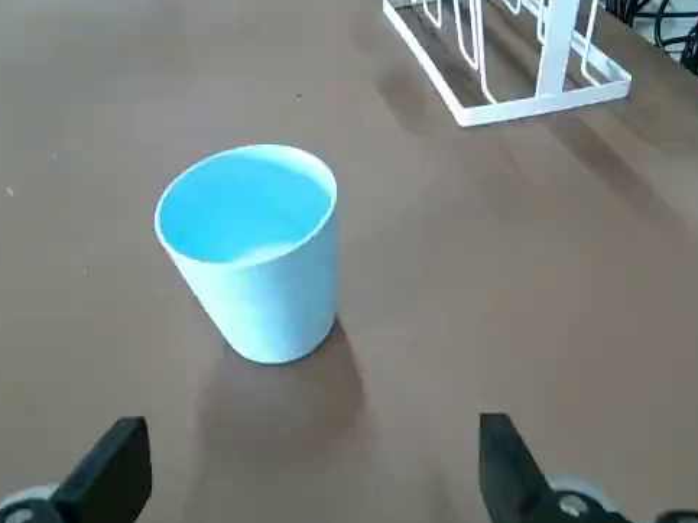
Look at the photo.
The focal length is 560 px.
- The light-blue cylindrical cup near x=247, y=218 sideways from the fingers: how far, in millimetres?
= 45 to the left
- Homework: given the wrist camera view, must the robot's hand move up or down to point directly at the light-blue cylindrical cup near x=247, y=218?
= up
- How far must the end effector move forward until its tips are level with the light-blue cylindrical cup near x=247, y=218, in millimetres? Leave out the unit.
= 139
